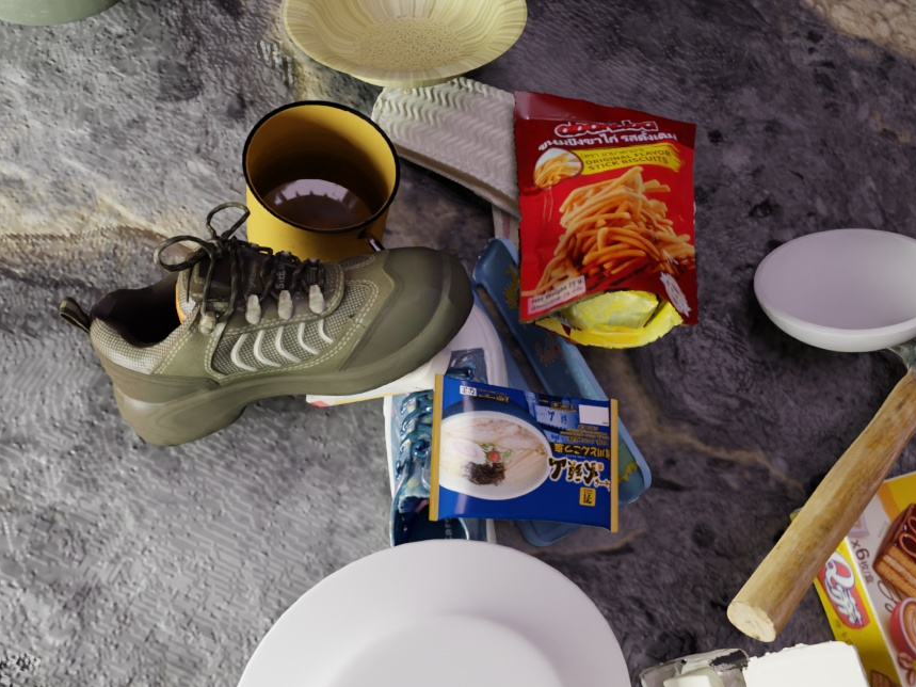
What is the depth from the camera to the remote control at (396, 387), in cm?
64.2
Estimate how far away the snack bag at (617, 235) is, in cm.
69.6
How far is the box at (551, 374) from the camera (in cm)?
68.1
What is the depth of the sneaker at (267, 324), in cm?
58.2
